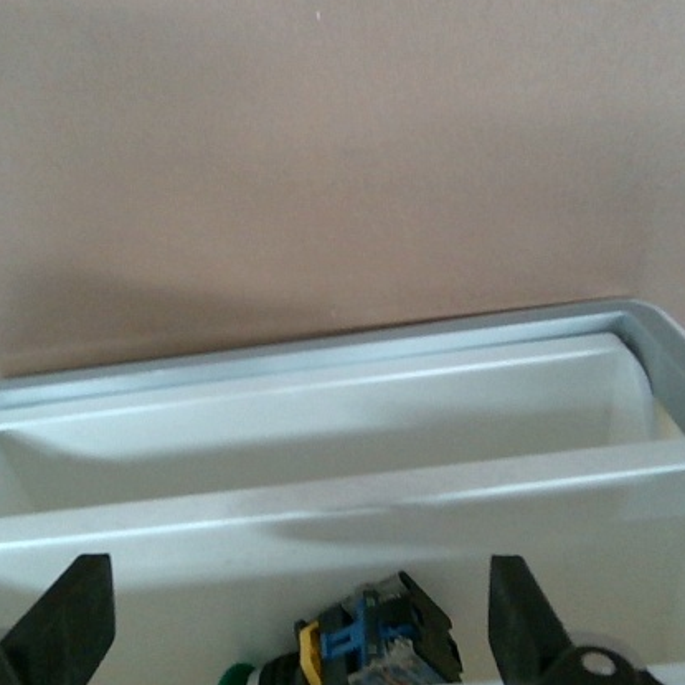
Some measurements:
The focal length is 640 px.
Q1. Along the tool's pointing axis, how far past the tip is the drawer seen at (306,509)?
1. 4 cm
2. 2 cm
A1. 2. 2 cm

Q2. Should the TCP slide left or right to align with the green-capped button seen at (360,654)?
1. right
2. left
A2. 1. right

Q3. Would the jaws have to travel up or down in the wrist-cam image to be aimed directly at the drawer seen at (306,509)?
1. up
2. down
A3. 1. up

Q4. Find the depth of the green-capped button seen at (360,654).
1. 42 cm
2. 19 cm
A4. 2. 19 cm

